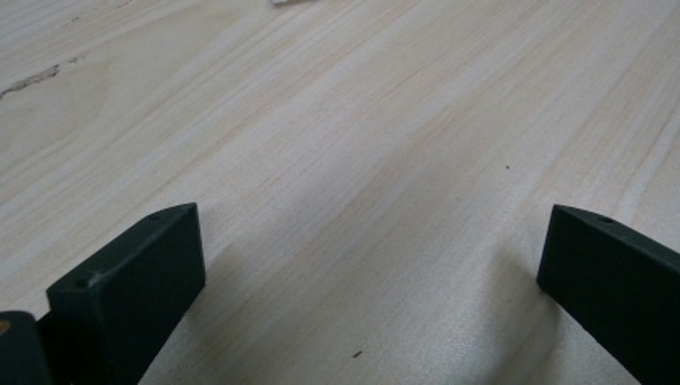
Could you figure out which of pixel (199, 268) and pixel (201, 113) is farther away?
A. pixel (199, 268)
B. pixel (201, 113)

B

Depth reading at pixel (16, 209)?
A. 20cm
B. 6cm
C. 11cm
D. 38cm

C

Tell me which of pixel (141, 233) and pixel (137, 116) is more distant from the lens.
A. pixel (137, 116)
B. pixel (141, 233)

A

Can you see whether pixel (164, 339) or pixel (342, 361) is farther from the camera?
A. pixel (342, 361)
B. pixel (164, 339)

A

